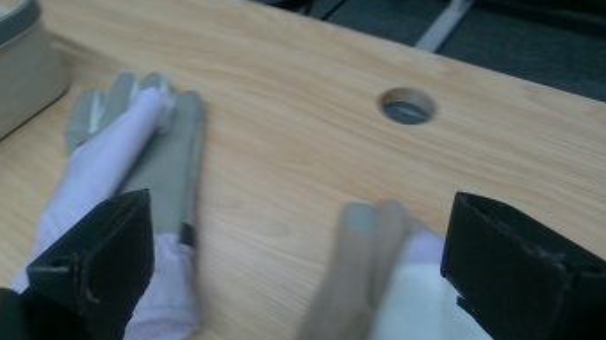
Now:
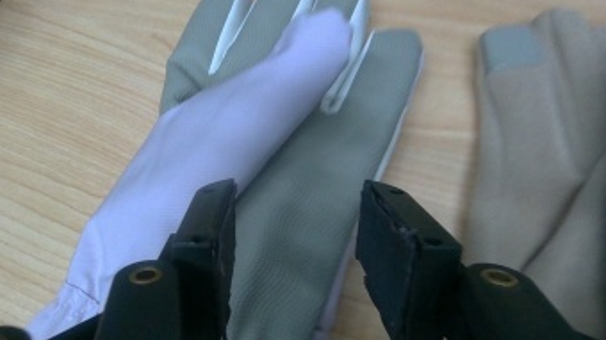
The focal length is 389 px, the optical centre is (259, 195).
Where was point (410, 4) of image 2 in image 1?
[315, 173]
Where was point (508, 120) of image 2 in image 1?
[344, 263]
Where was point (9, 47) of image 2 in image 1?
[47, 138]
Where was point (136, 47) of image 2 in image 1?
hidden
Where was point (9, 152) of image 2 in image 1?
[23, 211]
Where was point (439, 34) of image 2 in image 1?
[326, 197]
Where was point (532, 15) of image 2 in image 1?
[386, 198]
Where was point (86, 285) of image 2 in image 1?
hidden
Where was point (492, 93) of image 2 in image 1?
[341, 244]
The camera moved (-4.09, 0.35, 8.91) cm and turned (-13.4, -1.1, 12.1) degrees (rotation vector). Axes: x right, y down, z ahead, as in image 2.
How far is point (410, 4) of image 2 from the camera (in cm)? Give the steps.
Same point in image 1: (315, 173)
Lens distortion: small
Without the rotation = (315, 173) rotated by (13.4, 1.1, -12.1) degrees = (309, 66)
Disparity in x = 309 - 410 = -101 px
Pixels from centre = 309 - 259 = 50 px
Depth = (focal length · move right - pixels from centre · move ahead) / disparity = (389 · (-4.09) - 50 · 8.91) / (-101) = (-1591.01 - 445.5) / (-101) = -2036.51 / (-101) = 20.2 cm
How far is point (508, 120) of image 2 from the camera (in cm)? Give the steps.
Same point in image 1: (344, 263)
Lens distortion: small
Without the rotation = (344, 263) rotated by (13.4, 1.1, -12.1) degrees = (354, 152)
Disparity in x = 354 - 508 = -154 px
Pixels from centre = 354 - 259 = 95 px
Depth = (focal length · move right - pixels from centre · move ahead) / disparity = (389 · (-4.09) - 95 · 8.91) / (-154) = (-1591.01 - 846.45) / (-154) = -2437.46 / (-154) = 15.8 cm
